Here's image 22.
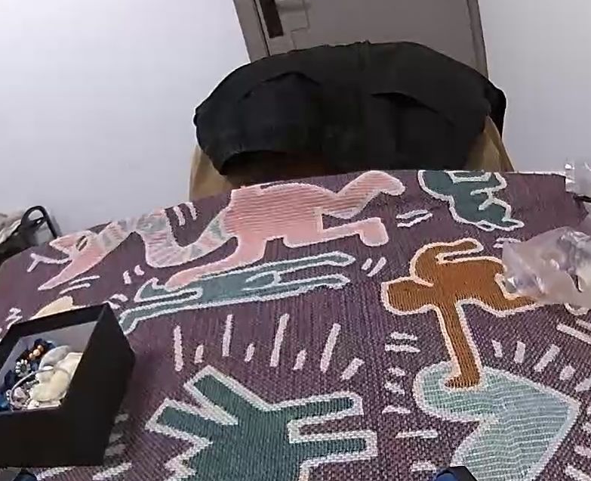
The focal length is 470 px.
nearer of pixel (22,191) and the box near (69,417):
box near (69,417)
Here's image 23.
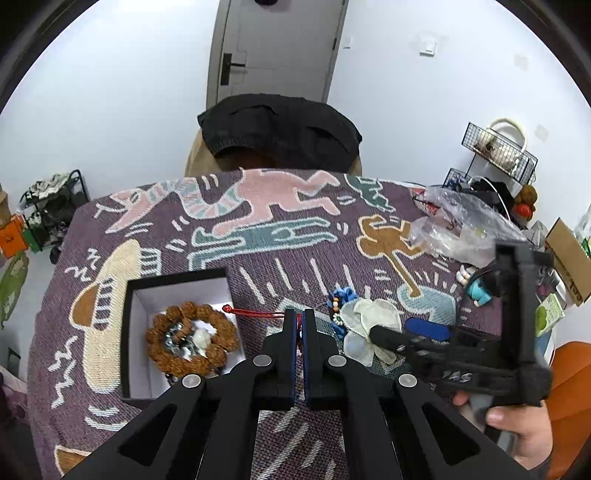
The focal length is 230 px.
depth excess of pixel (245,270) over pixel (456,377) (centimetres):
17
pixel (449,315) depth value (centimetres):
28
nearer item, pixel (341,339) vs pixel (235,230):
pixel (341,339)
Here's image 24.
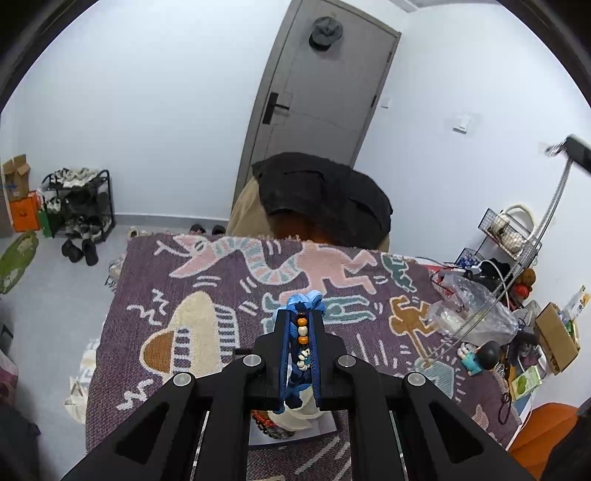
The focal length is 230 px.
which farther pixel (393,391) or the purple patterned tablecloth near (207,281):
purple patterned tablecloth near (207,281)
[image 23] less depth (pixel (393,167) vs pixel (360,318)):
pixel (360,318)
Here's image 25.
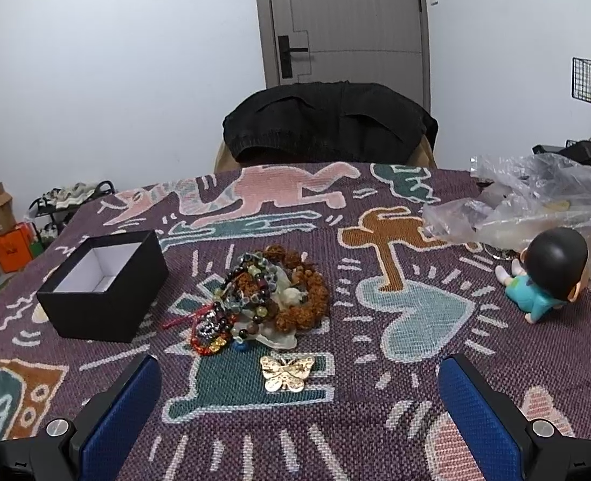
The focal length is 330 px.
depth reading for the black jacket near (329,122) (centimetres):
74
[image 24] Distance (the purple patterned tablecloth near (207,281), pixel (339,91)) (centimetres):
162
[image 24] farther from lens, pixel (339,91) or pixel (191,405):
pixel (339,91)
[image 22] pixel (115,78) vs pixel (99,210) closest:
pixel (115,78)
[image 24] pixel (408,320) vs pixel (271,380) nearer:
pixel (271,380)
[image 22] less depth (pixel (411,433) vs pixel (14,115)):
pixel (411,433)
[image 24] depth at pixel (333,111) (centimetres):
141
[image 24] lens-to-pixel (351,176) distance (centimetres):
72
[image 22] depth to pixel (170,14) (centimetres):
156
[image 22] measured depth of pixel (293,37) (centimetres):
161
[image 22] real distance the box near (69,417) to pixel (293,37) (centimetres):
162
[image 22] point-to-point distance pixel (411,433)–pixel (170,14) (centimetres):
170
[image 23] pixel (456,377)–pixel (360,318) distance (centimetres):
13
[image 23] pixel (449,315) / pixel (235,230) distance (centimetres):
35
